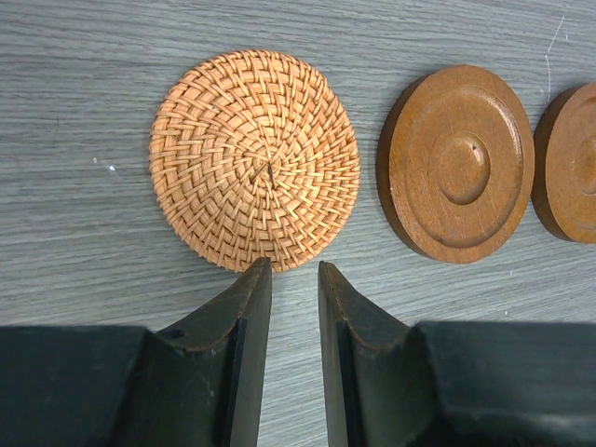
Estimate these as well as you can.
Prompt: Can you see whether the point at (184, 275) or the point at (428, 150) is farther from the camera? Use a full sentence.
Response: Between the point at (428, 150) and the point at (184, 275), the one that lies farther from the camera is the point at (428, 150).

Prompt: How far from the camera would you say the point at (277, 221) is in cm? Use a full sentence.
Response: From the lens, the point at (277, 221) is about 16.7 centimetres away.

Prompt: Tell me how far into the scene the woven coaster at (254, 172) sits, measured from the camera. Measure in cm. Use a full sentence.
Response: The woven coaster at (254, 172) appears at a camera distance of 16.1 centimetres.

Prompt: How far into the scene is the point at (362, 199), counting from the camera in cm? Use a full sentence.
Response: In this image, the depth of the point at (362, 199) is roughly 19.1 centimetres.

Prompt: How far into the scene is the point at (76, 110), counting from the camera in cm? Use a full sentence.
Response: From the look of it, the point at (76, 110) is 13.8 centimetres from the camera.

